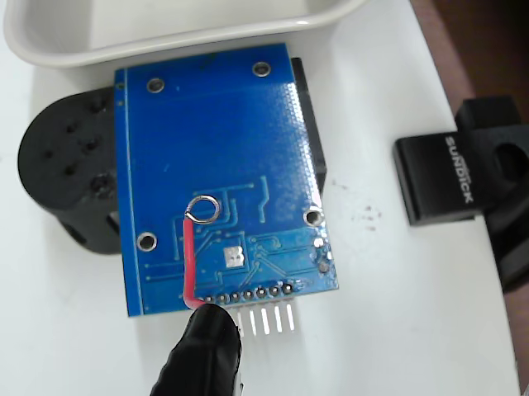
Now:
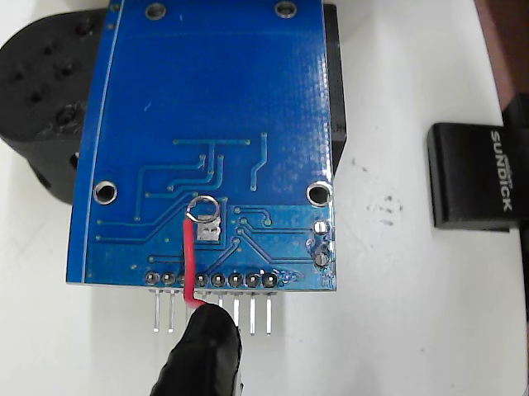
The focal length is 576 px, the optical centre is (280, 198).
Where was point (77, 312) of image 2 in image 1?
[126, 343]
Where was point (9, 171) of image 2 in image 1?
[43, 233]
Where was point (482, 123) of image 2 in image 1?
[438, 131]
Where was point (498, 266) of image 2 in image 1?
[468, 249]
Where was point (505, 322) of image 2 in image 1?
[482, 294]
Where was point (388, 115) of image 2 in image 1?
[357, 138]
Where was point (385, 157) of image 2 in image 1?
[360, 175]
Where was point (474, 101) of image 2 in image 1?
[429, 114]
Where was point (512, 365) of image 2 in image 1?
[495, 329]
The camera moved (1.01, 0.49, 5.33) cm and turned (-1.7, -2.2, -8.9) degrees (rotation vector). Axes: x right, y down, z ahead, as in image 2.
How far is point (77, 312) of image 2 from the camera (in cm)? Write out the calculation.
In image 1: (126, 343)
Lens distortion: too large to triangulate
Depth ≈ 23.7 cm
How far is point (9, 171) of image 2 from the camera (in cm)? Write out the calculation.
In image 1: (43, 233)
Lens distortion: too large to triangulate
Depth ≈ 26.0 cm
